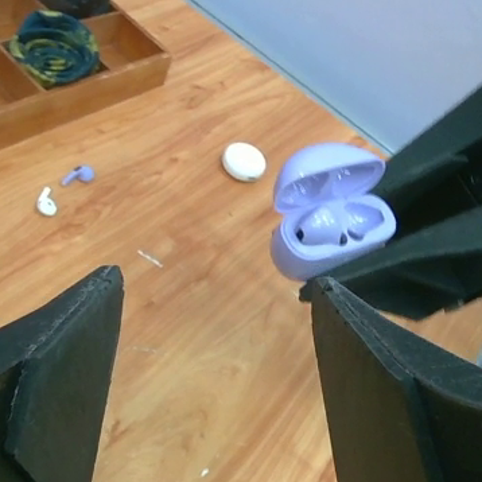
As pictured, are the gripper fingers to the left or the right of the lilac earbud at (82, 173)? right
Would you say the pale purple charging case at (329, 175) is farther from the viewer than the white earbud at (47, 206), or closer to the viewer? closer
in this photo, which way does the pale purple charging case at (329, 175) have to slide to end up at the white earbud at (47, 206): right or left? left
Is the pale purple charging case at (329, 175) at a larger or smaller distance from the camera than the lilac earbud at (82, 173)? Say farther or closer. closer
